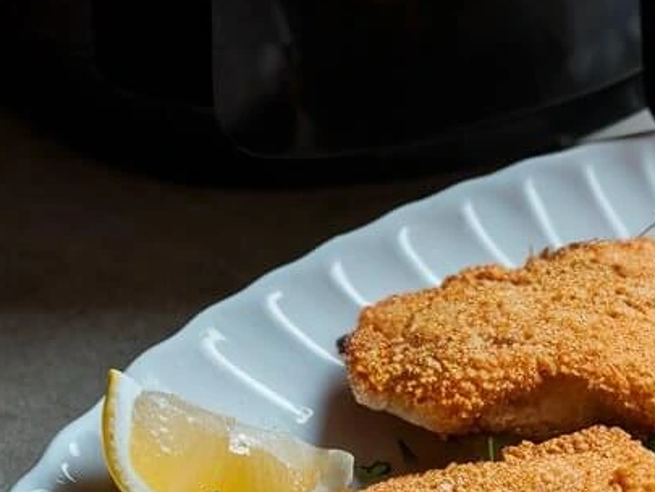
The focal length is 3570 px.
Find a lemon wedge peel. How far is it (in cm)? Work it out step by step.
Pixel: (207, 463)
Edge pixels: (101, 431), (346, 491)
Apparent size = √((346 - 101)² + (491 - 431)²) = 252 px
Physical size ≈ 6.6 cm
Distance from the camera = focal length × physical size / apparent size = 3570 × 6.6 / 252 = 93.5 cm
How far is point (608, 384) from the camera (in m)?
0.96
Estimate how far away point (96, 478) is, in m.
0.94
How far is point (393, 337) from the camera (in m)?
0.98
